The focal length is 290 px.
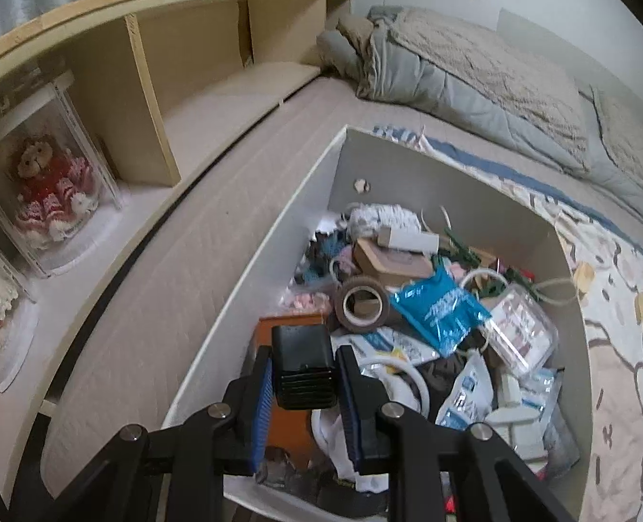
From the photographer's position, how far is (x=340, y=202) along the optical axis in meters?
0.340

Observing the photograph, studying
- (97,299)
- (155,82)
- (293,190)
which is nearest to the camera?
(97,299)

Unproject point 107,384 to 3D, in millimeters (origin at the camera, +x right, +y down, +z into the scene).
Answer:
(-215, 122, 219)

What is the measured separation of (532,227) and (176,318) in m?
0.401

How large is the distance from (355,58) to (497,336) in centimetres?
77.3

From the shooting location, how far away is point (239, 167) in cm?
44.1

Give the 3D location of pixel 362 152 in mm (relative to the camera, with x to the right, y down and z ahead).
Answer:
(43, -114, 293)

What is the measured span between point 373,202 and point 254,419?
293 millimetres

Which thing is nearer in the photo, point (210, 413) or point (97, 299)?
point (210, 413)

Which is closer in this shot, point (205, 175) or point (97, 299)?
point (97, 299)

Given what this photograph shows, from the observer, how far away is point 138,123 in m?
0.282

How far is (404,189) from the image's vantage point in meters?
0.307

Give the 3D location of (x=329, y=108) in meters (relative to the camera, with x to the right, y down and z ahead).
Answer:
(0.023, -0.350, 0.609)

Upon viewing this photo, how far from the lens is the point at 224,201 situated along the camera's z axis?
386 mm

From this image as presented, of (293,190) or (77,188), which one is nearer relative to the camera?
(77,188)

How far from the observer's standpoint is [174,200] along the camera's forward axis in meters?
0.360

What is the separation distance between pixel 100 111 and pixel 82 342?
0.973 ft

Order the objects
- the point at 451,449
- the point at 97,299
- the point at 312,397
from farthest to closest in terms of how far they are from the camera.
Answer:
the point at 97,299
the point at 312,397
the point at 451,449

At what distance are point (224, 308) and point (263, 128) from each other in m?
0.490

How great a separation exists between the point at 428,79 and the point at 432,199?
51.4 centimetres

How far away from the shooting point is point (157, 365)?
0.239m

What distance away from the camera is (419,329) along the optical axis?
207 mm

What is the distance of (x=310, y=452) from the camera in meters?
0.158
